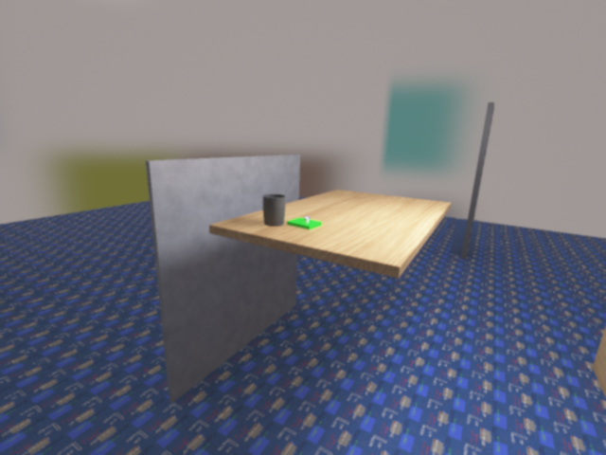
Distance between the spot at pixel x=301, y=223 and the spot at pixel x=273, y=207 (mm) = 104
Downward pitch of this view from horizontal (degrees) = 15
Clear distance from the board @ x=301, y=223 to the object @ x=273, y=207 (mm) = 9
